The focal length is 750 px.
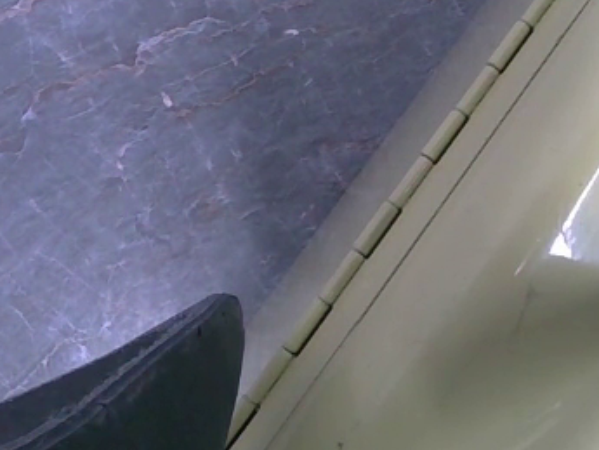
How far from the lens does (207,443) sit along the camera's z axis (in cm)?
13.3

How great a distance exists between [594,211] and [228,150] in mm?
216

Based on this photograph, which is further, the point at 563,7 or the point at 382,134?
the point at 382,134

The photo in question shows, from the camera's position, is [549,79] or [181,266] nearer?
[549,79]

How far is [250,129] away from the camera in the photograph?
33.0 cm

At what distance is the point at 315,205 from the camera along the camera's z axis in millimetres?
332

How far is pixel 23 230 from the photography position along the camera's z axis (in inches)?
12.95

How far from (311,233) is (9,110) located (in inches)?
5.07

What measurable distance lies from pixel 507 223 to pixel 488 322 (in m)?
0.02

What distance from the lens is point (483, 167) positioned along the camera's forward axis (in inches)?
5.49

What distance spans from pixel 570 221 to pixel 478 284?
0.02 meters

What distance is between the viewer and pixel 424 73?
0.33 meters

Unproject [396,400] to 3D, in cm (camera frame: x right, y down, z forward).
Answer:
(1.8, 3.1, 13.4)

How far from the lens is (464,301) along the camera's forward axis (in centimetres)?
13.4

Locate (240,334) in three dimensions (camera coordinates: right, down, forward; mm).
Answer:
(-11, 22, 154)

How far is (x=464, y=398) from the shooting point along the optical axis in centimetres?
13.3

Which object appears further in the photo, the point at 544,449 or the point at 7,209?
the point at 7,209

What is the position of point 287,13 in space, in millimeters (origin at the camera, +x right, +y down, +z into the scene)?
(-4, -91, 329)

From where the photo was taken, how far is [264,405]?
0.15 m

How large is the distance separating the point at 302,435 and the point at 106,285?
20.7cm
